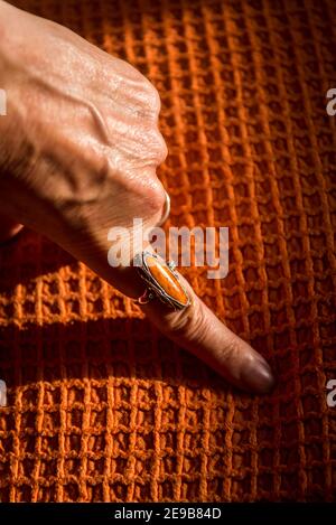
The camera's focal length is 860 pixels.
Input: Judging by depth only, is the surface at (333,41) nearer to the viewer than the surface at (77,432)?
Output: No
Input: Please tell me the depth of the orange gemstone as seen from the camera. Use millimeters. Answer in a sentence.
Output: It's 352 millimetres away.
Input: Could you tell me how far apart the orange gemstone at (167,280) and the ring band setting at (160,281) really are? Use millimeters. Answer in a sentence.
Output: It's about 4 millimetres.
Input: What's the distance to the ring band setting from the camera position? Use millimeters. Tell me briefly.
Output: About 350 millimetres from the camera.
